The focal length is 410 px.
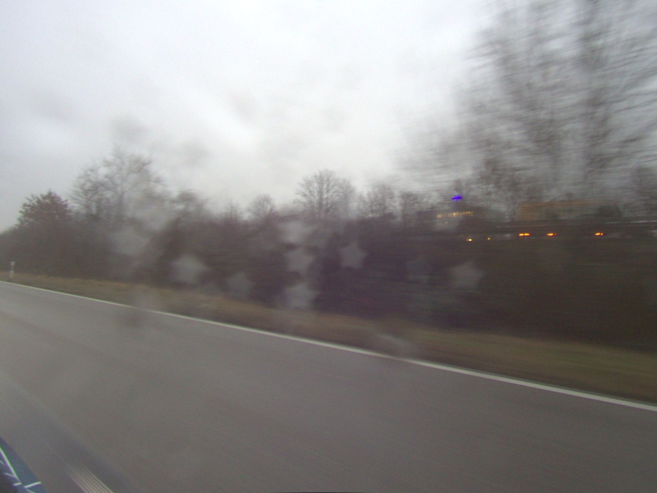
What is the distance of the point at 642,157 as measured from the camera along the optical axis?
30.4 feet

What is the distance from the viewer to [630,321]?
7738mm

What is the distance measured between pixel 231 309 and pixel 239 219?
870 cm

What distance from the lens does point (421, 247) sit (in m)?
13.6

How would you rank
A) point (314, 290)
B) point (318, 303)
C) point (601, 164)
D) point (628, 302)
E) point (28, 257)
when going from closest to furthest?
1. point (628, 302)
2. point (601, 164)
3. point (318, 303)
4. point (314, 290)
5. point (28, 257)

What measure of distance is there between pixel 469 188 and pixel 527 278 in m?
3.13

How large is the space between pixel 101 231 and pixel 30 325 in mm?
19775

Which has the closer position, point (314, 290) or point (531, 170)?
point (531, 170)

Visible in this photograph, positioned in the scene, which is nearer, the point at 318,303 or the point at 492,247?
the point at 492,247

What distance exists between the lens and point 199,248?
18045mm

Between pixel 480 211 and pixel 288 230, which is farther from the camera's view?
pixel 288 230

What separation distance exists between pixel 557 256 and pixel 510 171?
231cm

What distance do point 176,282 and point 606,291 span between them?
626 inches

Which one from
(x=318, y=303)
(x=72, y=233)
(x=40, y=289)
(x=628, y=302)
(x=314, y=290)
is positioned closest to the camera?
(x=628, y=302)

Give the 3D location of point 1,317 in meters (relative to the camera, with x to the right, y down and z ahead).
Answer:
(-7.76, 1.64, 9.64)

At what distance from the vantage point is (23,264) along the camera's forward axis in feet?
120

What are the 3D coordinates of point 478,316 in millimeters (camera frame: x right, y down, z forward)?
(3745, 1687, 10276)

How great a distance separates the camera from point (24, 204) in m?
38.3

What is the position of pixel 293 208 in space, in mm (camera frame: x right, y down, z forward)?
(-1681, -1735, 19533)

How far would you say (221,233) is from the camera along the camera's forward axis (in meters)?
18.3

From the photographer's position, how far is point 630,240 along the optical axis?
9826 mm

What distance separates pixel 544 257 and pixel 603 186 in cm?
201

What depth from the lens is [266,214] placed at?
20675mm
